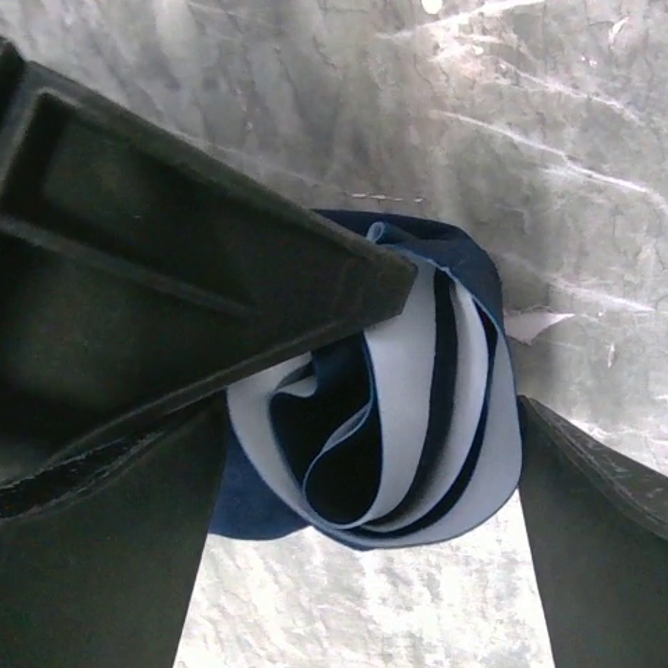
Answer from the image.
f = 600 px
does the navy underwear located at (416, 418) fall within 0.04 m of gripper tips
Yep
